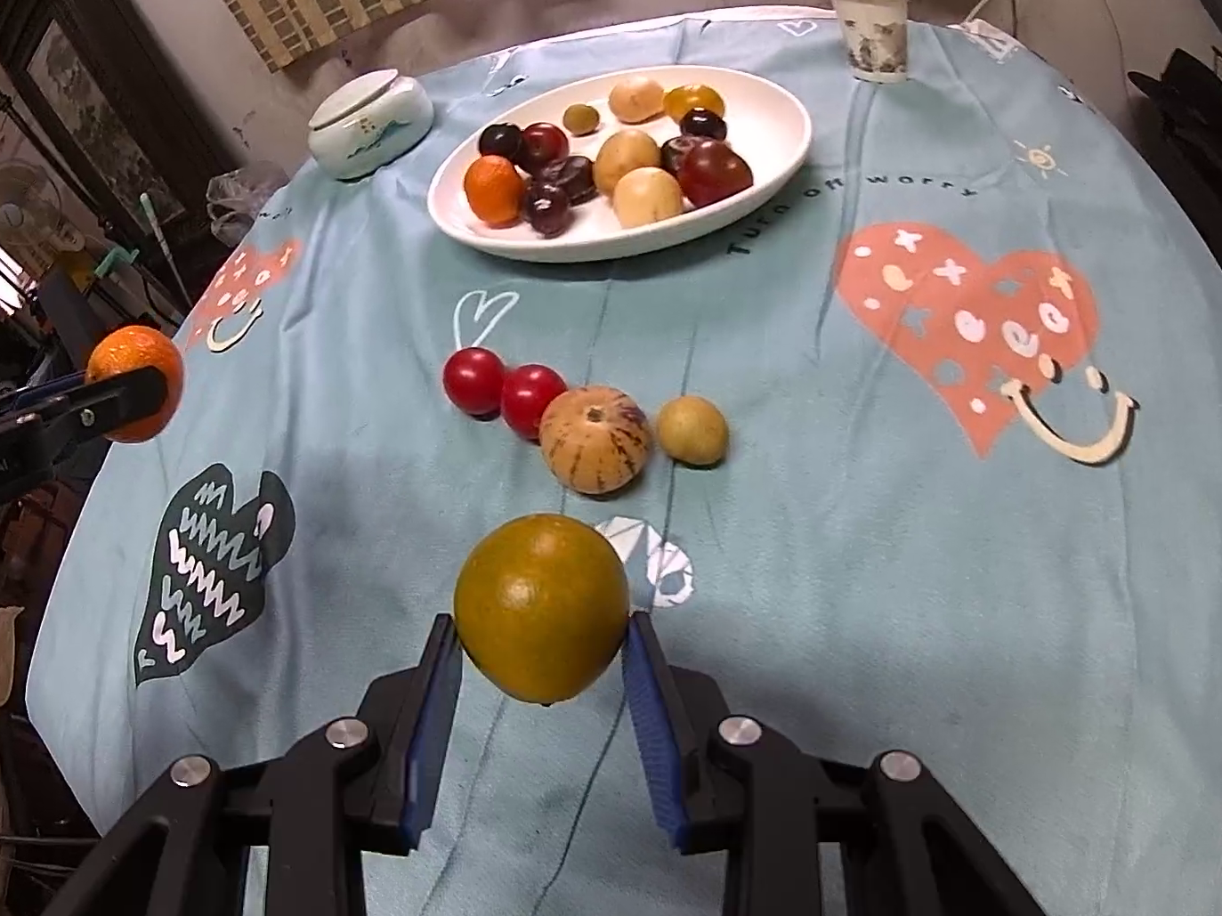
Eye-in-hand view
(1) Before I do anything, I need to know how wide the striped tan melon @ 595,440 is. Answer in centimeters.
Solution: Just about 4.1 centimeters.
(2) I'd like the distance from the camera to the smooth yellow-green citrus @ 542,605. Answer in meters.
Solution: Approximately 0.102 meters.
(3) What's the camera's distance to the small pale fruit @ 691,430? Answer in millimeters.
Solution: 194 millimeters.
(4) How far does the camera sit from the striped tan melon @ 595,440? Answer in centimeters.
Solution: 19.4 centimeters or so.
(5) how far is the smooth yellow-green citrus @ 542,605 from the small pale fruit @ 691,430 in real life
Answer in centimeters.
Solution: It comes to 11.5 centimeters.
